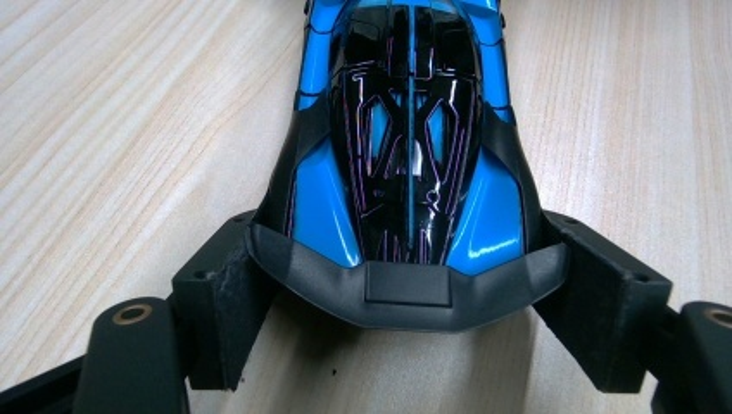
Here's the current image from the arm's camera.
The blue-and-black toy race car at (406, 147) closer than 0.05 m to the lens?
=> Nope
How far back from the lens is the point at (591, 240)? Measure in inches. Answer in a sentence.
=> Looking through the camera, the point at (591, 240) is about 2.9 in away.
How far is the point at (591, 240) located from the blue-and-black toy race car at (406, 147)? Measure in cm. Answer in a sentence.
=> The vector from the point at (591, 240) to the blue-and-black toy race car at (406, 147) has a length of 4.1 cm.
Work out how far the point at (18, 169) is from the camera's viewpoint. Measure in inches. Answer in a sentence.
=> In camera coordinates, the point at (18, 169) has a depth of 4.8 in.
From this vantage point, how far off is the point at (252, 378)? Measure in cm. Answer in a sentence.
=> The z-distance from the camera to the point at (252, 378) is 9.7 cm.
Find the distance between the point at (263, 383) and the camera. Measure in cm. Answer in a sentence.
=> Measured from the camera, the point at (263, 383) is 9.6 cm away.
